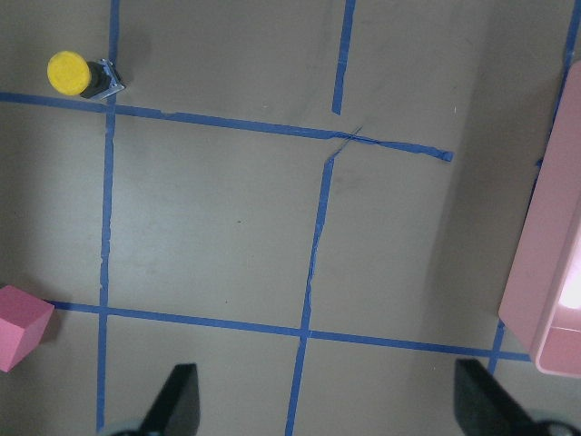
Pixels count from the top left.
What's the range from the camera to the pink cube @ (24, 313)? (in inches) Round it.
The depth is 19 inches.

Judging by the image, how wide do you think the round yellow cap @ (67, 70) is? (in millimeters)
The round yellow cap @ (67, 70): about 39 millimeters.

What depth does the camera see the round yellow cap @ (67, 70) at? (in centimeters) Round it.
I'd say 38 centimeters.

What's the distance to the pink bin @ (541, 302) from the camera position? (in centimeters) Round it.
I'd estimate 42 centimeters.

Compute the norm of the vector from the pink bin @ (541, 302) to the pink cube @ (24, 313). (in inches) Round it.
Approximately 22 inches.

